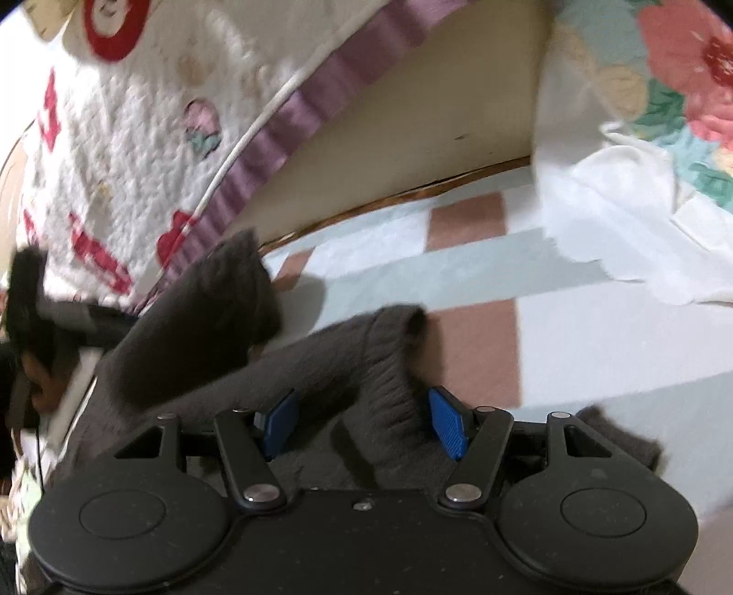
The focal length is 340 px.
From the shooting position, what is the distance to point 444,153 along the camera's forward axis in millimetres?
300

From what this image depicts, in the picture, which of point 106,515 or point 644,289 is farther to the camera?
point 644,289

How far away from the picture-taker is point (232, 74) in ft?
0.87

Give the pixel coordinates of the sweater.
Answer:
[321, 362]

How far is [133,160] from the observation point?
0.38 m

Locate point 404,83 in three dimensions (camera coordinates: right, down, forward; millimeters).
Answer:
(37, -204, 246)

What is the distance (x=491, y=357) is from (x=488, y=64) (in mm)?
240

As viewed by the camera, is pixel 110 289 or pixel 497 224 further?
pixel 110 289

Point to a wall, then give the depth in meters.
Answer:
[435, 124], 0.277 meters

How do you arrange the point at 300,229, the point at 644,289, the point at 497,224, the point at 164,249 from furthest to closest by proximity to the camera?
the point at 164,249, the point at 300,229, the point at 497,224, the point at 644,289

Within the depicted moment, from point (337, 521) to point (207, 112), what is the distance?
1.335ft

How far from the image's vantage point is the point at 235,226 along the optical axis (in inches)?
17.17

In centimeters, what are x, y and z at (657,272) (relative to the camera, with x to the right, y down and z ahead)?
(16.4, -2.6, 13.8)

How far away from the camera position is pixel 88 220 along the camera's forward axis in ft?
1.69

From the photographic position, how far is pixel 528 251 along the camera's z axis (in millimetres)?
204

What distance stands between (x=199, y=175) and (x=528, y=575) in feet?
1.54

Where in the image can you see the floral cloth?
(643, 133)

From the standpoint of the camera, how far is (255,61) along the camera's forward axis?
25.0cm

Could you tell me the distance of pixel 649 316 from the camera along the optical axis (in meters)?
0.13

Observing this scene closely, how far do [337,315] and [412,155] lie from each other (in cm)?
17.7

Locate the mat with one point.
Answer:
(619, 339)

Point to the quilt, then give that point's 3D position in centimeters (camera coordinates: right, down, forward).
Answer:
(151, 137), at (-27.6, -23.9, 34.7)
